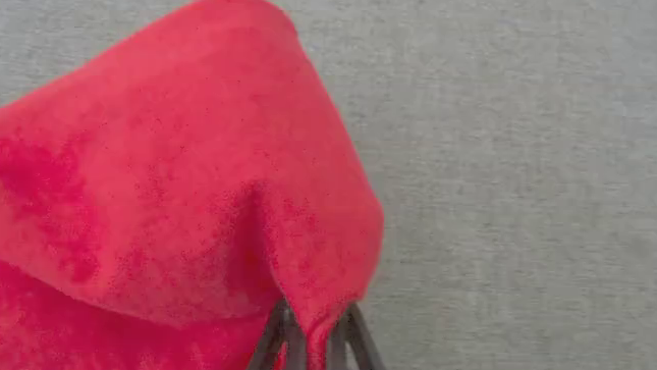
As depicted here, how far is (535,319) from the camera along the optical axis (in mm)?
173

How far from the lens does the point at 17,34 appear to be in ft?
0.643

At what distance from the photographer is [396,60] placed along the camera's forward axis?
0.703 feet

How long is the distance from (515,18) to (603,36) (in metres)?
0.043

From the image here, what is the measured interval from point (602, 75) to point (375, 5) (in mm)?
105

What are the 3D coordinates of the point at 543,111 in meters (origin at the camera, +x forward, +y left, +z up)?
(0.214, -0.088, 0.030)

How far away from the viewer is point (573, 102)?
0.718ft

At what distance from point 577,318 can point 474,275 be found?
0.040 meters

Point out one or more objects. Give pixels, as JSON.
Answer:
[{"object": "garment", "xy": [23, 287]}]

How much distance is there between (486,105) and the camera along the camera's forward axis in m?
0.210

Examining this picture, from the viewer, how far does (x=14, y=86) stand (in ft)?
0.610

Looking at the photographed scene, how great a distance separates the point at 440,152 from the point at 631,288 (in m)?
0.087

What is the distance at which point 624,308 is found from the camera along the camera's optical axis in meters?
0.181

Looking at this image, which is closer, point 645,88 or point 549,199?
point 549,199

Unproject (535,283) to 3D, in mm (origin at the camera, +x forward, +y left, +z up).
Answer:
(179, -74, -36)

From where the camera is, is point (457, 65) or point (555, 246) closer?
point (555, 246)

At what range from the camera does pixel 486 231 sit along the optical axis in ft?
0.605

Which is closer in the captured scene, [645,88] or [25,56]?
[25,56]
